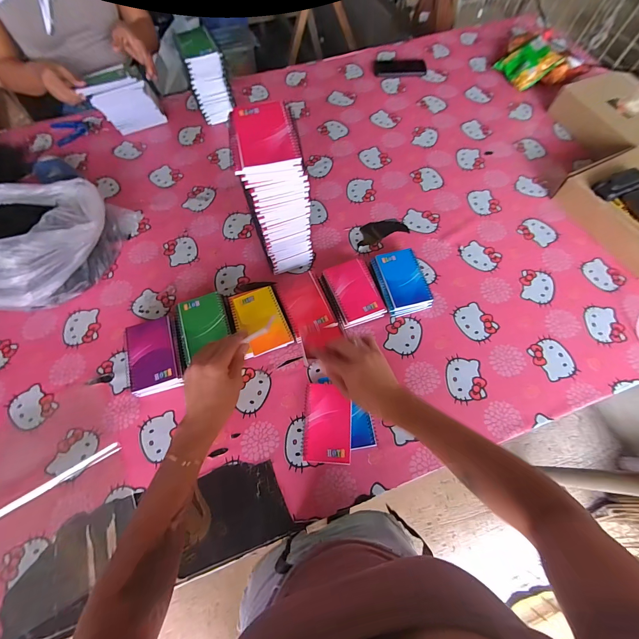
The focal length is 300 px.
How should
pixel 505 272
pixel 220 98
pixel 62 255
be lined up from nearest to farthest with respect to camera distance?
pixel 62 255 → pixel 505 272 → pixel 220 98

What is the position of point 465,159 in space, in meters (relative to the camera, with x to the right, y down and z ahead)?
(0.400, -0.440, 0.820)

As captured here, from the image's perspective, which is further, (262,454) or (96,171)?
(96,171)

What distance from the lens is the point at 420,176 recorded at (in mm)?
799

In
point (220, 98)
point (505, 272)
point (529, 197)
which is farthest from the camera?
point (220, 98)

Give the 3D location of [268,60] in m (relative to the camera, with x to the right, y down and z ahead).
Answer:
(-0.359, -1.812, 2.088)

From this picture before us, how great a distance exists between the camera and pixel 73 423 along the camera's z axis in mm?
552

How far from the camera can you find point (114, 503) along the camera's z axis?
50.1 centimetres

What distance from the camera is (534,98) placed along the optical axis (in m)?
0.93

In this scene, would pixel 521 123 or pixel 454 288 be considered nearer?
pixel 454 288

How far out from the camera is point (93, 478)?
0.52 meters

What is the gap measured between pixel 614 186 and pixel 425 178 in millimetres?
398

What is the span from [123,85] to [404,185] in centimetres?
80.0

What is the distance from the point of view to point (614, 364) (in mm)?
591

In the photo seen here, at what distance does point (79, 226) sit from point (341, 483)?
69.9 cm

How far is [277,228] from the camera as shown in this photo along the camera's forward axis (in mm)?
546

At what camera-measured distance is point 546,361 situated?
0.59 meters

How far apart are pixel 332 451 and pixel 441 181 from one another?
28.09 inches

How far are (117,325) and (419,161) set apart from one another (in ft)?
2.81

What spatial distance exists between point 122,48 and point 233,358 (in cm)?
94.2

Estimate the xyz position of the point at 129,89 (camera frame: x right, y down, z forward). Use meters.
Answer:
(-0.518, -0.626, 0.813)

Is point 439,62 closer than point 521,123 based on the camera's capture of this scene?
No

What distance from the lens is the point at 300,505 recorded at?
49.5 cm
